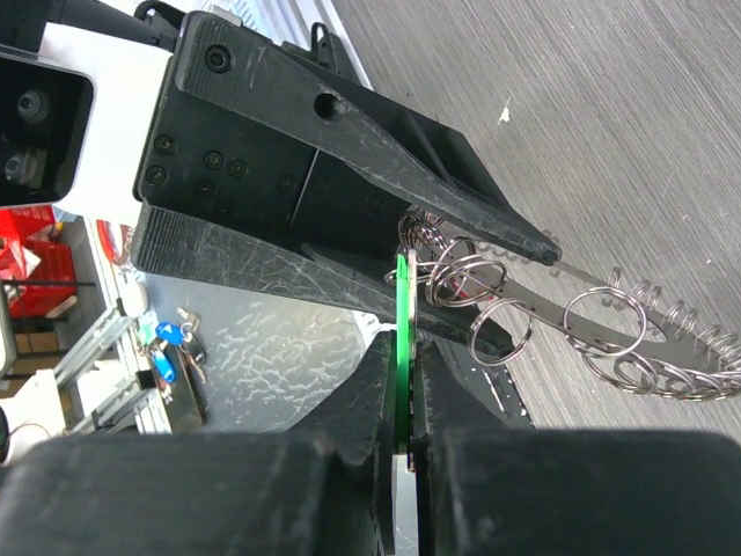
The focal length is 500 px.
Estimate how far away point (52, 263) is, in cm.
261.7
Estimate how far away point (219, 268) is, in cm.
15.9
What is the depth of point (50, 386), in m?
0.851
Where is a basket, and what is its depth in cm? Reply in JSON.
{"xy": [36, 300], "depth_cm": 258.2}
